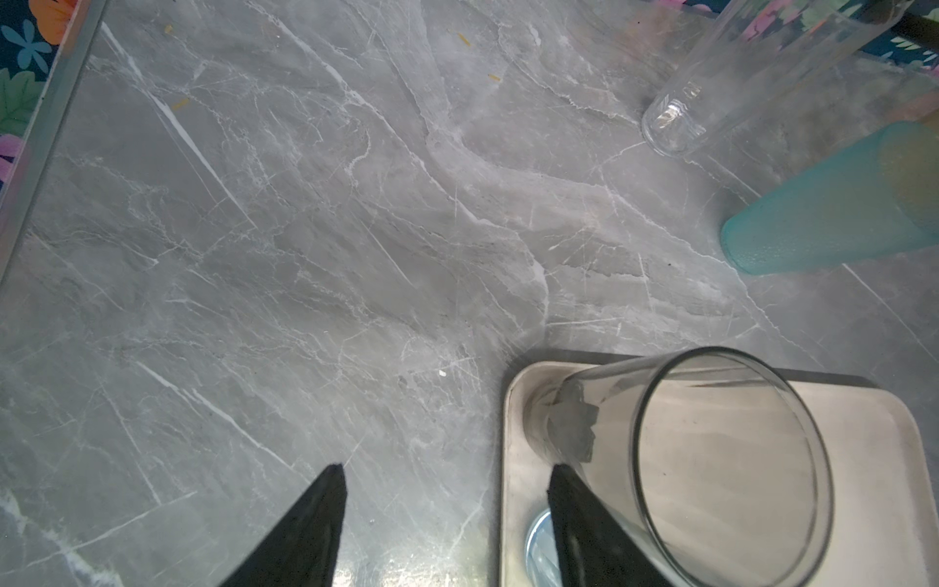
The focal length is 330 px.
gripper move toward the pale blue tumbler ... 0.275m to the right / 0.018m up / 0.178m forward
